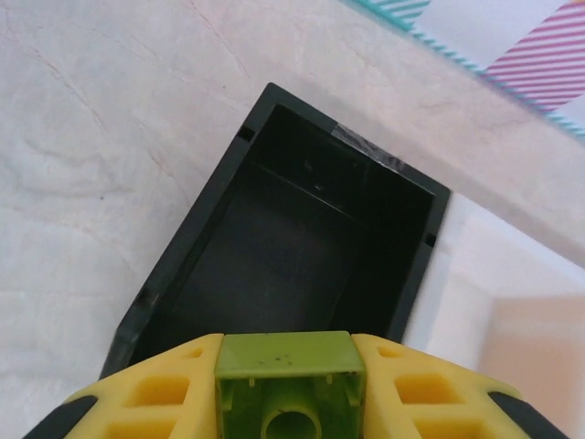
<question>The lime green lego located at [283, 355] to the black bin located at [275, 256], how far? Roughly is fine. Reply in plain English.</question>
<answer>Just about 172 mm.</answer>
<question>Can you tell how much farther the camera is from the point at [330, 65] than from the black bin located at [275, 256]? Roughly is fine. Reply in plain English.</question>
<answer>Close to 53 mm.</answer>
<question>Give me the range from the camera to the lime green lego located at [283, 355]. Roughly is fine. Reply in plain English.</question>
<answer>Looks like 75 mm.</answer>
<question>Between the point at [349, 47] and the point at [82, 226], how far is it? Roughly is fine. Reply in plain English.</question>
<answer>About 253 mm.</answer>
